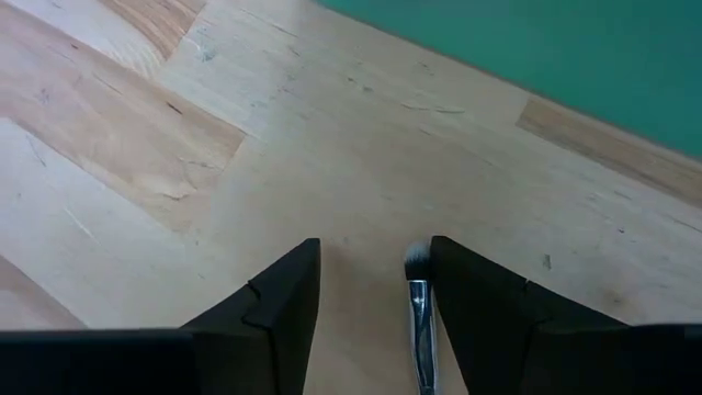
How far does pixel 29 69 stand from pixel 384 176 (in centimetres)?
15.6

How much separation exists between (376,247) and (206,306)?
60mm

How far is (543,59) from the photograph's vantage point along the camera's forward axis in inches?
4.51

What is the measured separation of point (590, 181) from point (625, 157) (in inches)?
0.50

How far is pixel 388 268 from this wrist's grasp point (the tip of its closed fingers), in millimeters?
5

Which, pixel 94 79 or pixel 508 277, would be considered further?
pixel 94 79

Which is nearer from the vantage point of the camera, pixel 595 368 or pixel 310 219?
pixel 595 368

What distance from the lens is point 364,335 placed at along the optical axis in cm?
10.8

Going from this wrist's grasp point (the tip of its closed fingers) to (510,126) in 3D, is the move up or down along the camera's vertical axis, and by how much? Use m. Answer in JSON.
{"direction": "up", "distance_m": 0.040}

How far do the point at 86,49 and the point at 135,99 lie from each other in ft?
0.12

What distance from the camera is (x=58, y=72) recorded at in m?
0.14

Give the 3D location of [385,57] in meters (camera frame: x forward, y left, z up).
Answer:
(0.123, -0.012, 0.047)

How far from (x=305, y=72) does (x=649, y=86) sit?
11.0 cm

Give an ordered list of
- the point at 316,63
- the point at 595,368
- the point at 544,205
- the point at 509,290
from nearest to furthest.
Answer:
the point at 595,368, the point at 509,290, the point at 544,205, the point at 316,63

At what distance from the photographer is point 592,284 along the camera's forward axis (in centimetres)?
10.1

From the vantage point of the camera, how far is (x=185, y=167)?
0.13m

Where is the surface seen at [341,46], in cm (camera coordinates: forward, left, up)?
(12.7, 0.3, 5.3)

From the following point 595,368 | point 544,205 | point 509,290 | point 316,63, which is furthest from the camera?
point 316,63

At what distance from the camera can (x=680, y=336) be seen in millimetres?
35

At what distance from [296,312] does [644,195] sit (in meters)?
0.10

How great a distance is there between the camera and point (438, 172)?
11.4 cm

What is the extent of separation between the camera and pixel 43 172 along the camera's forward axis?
13.8cm

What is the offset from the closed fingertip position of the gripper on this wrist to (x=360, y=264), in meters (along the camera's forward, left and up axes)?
(0.003, 0.007, -0.004)

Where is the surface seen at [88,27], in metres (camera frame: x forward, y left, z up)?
(0.147, 0.109, 0.069)

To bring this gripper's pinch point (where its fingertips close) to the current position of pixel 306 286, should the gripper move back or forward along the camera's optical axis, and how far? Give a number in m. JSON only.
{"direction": "back", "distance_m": 0.027}

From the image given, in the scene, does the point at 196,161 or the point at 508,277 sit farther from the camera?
the point at 196,161

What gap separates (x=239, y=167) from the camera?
12.5 centimetres
